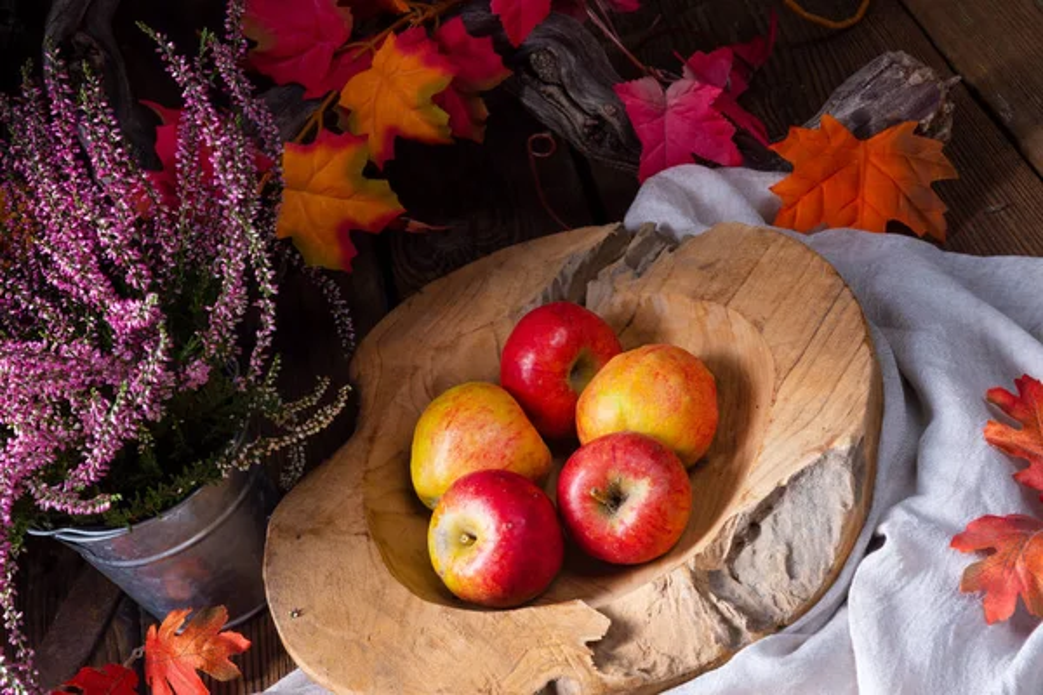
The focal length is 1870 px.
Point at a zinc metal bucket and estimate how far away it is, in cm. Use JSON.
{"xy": [190, 549], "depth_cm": 101.2}
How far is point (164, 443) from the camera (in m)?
1.00
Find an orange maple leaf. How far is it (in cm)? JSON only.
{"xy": [863, 179], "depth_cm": 112.8}
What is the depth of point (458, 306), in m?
1.09
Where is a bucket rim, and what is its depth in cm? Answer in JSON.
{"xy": [129, 529], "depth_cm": 97.0}
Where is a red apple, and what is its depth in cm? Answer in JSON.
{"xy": [496, 539], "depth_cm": 94.3}
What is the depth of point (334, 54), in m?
1.17
